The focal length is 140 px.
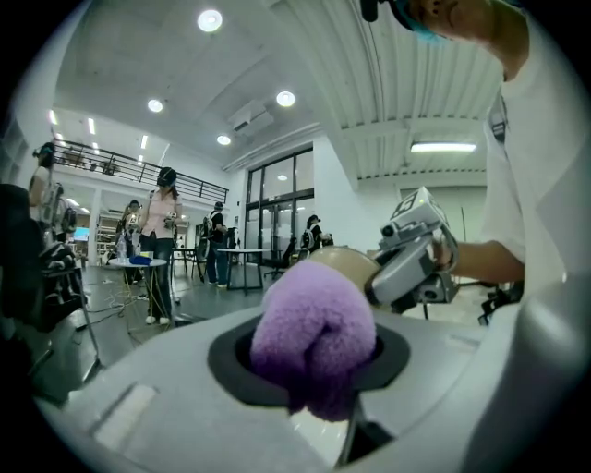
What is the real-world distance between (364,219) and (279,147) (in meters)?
4.30

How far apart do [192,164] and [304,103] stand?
527.0cm

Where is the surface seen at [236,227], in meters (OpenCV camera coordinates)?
(-3.003, -0.228, 5.904)

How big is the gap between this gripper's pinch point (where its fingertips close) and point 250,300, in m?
2.24

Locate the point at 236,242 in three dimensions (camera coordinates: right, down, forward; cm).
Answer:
(-286.1, 41.9, 562.0)

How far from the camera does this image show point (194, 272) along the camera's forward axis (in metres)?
3.44

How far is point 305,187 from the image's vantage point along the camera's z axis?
16.162 feet

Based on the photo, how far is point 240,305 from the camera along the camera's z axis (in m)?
1.74

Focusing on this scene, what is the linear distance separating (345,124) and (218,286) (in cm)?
372.0

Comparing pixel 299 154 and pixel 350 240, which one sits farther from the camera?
pixel 299 154

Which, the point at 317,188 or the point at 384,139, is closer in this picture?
the point at 384,139

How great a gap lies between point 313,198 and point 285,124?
321.4cm

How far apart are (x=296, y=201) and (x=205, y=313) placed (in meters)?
4.39

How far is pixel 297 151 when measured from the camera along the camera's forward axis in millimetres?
5006

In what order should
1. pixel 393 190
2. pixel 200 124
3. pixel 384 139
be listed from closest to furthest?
1. pixel 384 139
2. pixel 393 190
3. pixel 200 124

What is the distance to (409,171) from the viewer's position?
2904mm

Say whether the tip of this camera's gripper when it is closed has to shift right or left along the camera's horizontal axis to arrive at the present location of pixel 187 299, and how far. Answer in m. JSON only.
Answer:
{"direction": "left", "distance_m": 1.753}

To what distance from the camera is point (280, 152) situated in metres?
5.05

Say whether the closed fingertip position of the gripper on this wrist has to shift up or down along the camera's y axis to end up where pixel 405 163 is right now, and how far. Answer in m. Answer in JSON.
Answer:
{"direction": "up", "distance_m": 1.350}

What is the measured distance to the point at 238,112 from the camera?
12.056ft

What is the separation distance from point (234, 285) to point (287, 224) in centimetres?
308.8

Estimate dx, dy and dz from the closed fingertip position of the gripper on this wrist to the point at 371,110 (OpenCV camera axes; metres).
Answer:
(0.954, -1.787, 1.355)

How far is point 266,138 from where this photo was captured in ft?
16.74

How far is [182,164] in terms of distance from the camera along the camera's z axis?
4.46 m

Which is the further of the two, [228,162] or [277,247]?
[228,162]

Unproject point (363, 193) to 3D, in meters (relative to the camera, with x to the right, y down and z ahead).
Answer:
(1.681, -1.105, 3.662)

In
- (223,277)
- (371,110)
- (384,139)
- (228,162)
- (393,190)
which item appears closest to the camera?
(371,110)
